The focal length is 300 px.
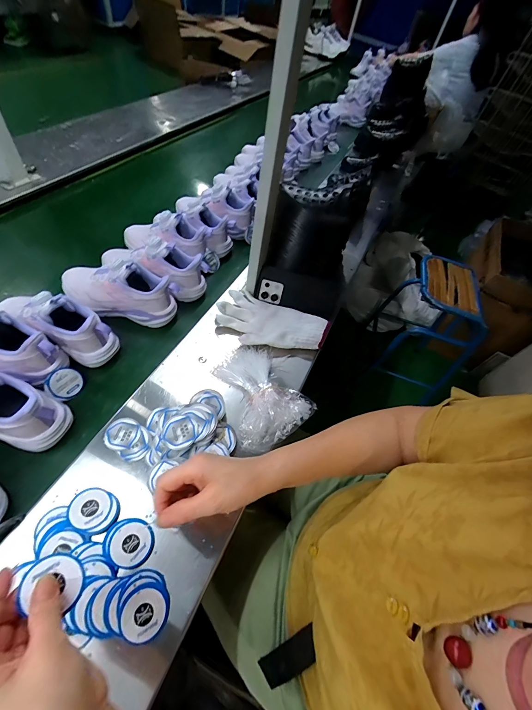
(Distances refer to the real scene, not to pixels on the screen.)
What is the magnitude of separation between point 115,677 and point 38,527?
209 millimetres

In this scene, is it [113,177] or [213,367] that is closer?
[213,367]

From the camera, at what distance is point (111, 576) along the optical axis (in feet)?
1.100

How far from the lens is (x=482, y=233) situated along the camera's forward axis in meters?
2.070

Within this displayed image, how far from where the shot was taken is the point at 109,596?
32.3 centimetres

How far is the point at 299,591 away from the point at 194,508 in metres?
0.244

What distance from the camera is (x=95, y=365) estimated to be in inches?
20.21

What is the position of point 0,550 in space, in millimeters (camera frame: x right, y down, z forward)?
(-309, 228, 345)

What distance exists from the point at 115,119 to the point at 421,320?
5.166 ft

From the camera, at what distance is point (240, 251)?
2.489 ft

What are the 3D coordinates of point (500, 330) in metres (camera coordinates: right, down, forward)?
(1.030, -0.107, 1.302)

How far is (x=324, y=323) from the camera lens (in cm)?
57.0

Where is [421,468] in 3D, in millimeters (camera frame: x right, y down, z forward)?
(156, 114, 297)

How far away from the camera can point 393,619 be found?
0.841 feet

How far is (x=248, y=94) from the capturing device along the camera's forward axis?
1.521 metres

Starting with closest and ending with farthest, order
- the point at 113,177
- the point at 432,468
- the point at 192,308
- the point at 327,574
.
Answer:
the point at 432,468
the point at 327,574
the point at 192,308
the point at 113,177

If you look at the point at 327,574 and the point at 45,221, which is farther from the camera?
the point at 45,221

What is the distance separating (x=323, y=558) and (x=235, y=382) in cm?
27.3

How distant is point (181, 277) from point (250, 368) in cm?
24.3

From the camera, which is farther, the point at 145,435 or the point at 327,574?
the point at 145,435

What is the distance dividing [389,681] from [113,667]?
35.2 centimetres

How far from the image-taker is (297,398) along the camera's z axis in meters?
0.483

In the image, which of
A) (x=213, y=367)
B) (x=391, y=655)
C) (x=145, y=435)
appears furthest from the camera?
(x=213, y=367)
